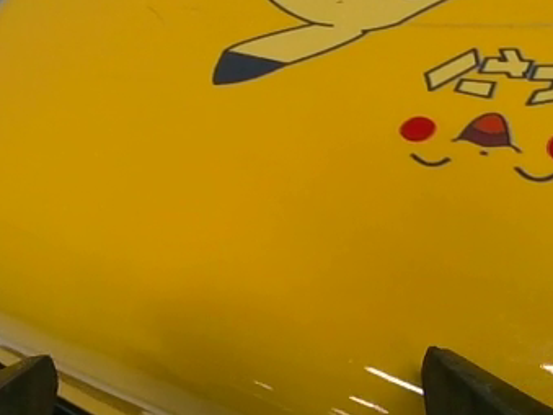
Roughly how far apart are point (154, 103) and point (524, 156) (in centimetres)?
12.1

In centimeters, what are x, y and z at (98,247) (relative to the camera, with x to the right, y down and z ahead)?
(-5.4, 1.2, 19.5)

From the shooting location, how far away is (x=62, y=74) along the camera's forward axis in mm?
244

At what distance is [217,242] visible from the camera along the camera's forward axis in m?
0.187

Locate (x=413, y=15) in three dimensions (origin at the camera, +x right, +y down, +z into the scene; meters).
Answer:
(0.046, -0.064, 0.227)

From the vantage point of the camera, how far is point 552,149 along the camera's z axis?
184 mm

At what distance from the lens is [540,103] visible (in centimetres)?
19.4

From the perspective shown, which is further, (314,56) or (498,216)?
(314,56)

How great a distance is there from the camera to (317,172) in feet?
0.641

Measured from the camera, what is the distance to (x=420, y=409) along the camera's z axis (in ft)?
0.508

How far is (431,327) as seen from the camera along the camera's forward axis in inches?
6.40

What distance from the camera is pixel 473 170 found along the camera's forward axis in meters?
0.185

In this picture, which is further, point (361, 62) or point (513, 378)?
point (361, 62)

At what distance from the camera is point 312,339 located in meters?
0.167

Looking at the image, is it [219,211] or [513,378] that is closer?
[513,378]

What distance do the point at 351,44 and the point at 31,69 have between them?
4.74 inches

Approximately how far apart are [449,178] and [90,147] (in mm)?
117

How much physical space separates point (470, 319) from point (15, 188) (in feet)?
0.494

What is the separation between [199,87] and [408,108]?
7.1 cm

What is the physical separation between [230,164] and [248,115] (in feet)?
0.066

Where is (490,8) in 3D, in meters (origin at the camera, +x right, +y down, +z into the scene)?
(0.070, -0.065, 0.222)
